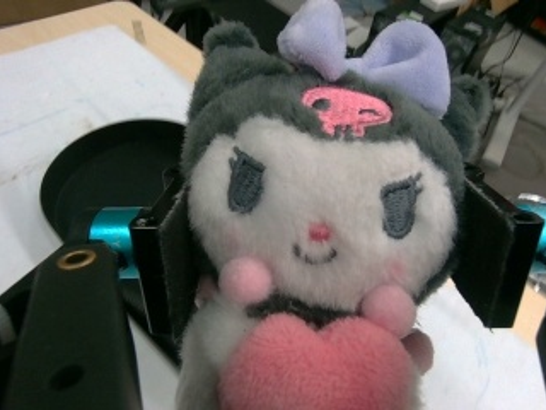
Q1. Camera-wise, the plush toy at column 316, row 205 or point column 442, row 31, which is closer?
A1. the plush toy at column 316, row 205

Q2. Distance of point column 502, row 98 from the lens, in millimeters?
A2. 1639 mm

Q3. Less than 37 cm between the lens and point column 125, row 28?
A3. nope

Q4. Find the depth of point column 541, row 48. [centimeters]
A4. 200.7 cm

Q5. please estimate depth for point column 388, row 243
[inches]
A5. 3.1 in

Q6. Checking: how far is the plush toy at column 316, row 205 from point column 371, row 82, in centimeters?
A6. 3.4 cm

